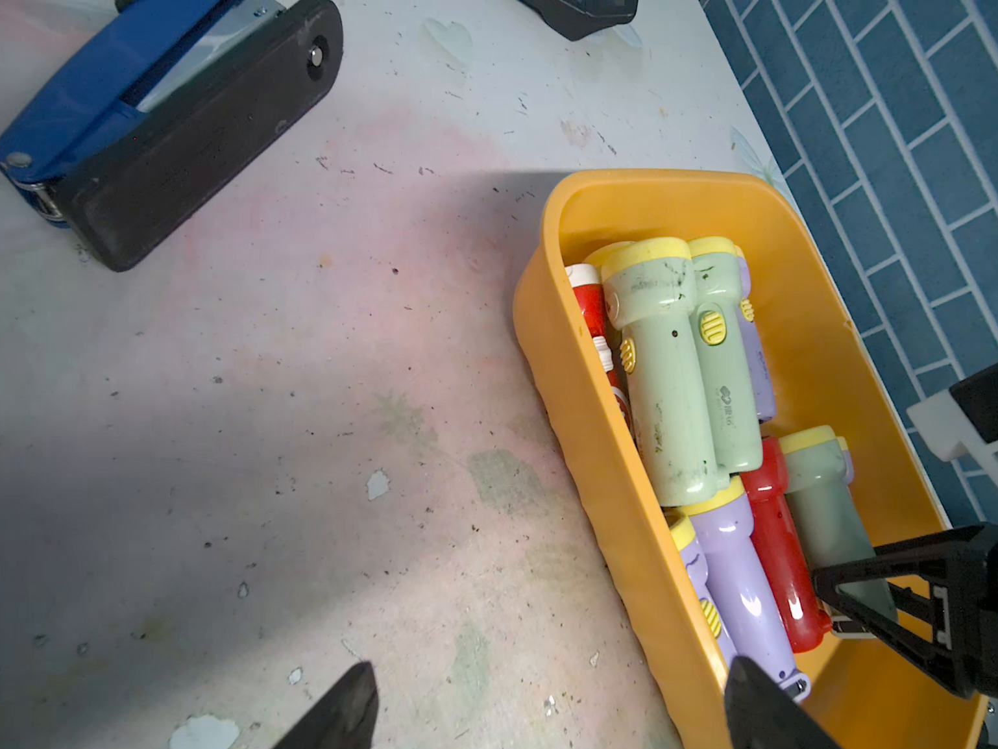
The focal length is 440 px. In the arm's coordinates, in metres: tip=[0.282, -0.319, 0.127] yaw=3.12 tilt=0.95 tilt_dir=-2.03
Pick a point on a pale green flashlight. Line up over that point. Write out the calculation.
Pale green flashlight: at (826, 511)
Where the gripper would land: (413, 628)
Gap right in the image ~ 0.237 m
Gap up in the image ~ 0.058 m
Image right, in the arm's axes = (cos(yaw), sin(yaw)) = (cos(3.12), sin(3.12)) = (-1.000, 0.022)
Image up, in the arm's axes = (-sin(yaw), cos(yaw)) = (-0.022, -1.000)
Move = gap right * image right + gap up * image up = 0.237 * (-1.000, 0.022) + 0.058 * (-0.022, -1.000) = (-0.238, -0.053) m
New position = tip + move = (0.282, -0.319) + (-0.238, -0.053) = (0.044, -0.372) m
Distance to move = sqrt((-0.238)**2 + (-0.053)**2) = 0.244 m
Lined up before the move (within 0.02 m)? 0.244 >= 0.02, so no
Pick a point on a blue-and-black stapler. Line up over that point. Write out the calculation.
Blue-and-black stapler: at (159, 130)
Where the gripper would land: (413, 628)
Gap right in the image ~ -0.120 m
Gap up in the image ~ 0.161 m
Image right, in the arm's axes = (cos(yaw), sin(yaw)) = (cos(3.12), sin(3.12)) = (-1.000, 0.022)
Image up, in the arm's axes = (-sin(yaw), cos(yaw)) = (-0.022, -1.000)
Move = gap right * image right + gap up * image up = -0.120 * (-1.000, 0.022) + 0.161 * (-0.022, -1.000) = (0.116, -0.164) m
New position = tip + move = (0.282, -0.319) + (0.116, -0.164) = (0.398, -0.483) m
Distance to move = sqrt(0.116**2 + (-0.164)**2) = 0.201 m
Lined up before the move (within 0.02 m)? 0.201 >= 0.02, so no
